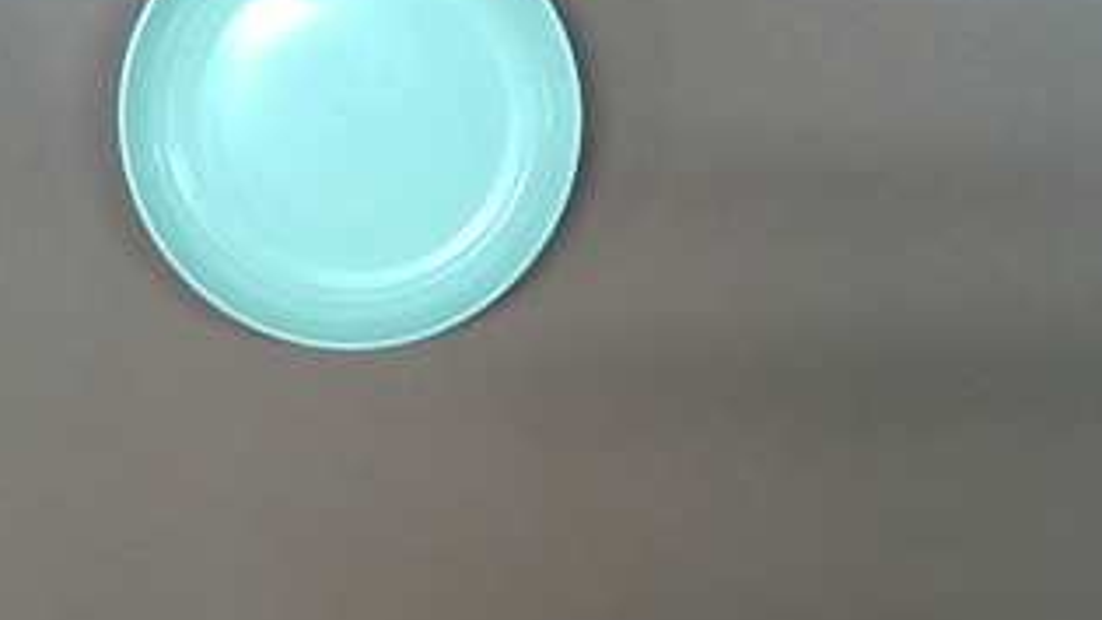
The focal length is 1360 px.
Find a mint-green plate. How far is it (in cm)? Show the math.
Pixel: (348, 96)
Endpoints: (120, 117), (578, 117)
Size in pixels = 578 − 120 = 458 px
True size ≈ 19.7 cm
Depth = focal length × true size / size in pixels = 1360 × 19.7 / 458 = 58.5 cm
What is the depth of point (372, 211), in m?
0.61
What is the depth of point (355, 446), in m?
0.63
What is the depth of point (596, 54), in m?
0.60
